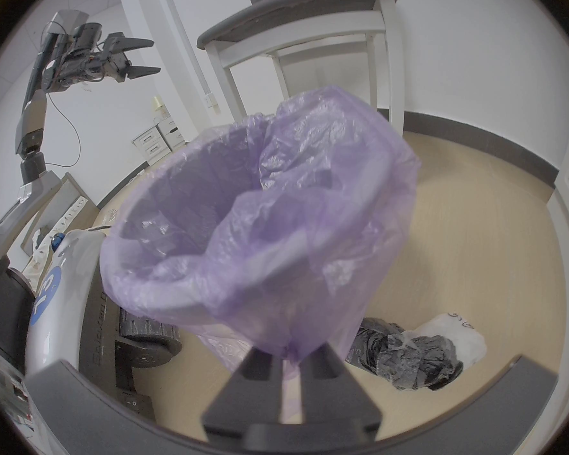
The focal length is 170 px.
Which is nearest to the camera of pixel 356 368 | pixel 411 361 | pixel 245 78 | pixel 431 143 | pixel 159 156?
pixel 411 361

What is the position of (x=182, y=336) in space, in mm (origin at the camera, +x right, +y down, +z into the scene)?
(-201, 213, 259)

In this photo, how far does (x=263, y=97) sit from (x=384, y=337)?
90.2 centimetres

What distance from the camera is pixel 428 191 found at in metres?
0.33

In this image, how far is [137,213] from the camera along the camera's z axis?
128 mm

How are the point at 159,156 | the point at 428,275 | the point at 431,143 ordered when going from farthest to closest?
1. the point at 159,156
2. the point at 431,143
3. the point at 428,275

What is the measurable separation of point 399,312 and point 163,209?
34.0 cm

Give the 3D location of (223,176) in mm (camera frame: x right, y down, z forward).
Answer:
(-71, -59, 183)

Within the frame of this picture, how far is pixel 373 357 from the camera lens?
13.9 cm

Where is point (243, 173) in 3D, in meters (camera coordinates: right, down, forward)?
(-0.048, -0.064, 0.189)

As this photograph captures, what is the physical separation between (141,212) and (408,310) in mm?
363

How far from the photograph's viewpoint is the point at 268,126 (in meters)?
0.17

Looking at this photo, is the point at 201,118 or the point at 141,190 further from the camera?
the point at 201,118

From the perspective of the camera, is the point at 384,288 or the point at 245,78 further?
the point at 245,78

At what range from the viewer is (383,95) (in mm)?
544

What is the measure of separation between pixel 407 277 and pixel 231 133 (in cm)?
33.6

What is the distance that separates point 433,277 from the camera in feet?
0.70

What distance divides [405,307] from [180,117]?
1689mm

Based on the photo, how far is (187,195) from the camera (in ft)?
0.55

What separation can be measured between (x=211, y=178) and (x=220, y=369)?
294 mm

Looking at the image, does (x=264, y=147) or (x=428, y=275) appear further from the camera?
(x=428, y=275)

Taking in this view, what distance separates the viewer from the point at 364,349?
152 millimetres

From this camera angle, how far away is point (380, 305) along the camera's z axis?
220 millimetres
